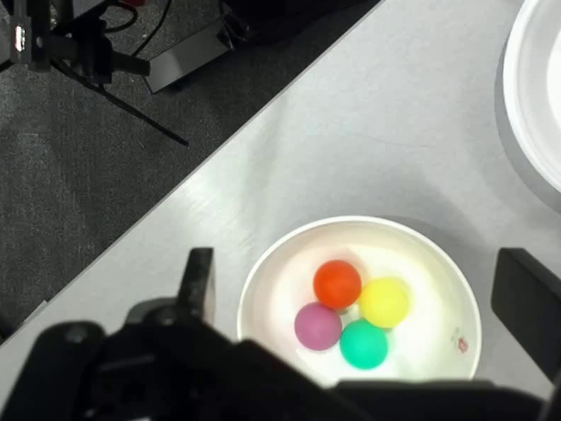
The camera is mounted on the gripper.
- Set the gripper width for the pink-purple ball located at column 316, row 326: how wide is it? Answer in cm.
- 3.8 centimeters
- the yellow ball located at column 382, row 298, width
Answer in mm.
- 39 millimeters
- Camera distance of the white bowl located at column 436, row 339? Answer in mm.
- 403 millimeters
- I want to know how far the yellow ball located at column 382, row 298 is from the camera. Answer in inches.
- 16.0 inches
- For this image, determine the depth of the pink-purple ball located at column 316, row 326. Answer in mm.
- 418 millimeters
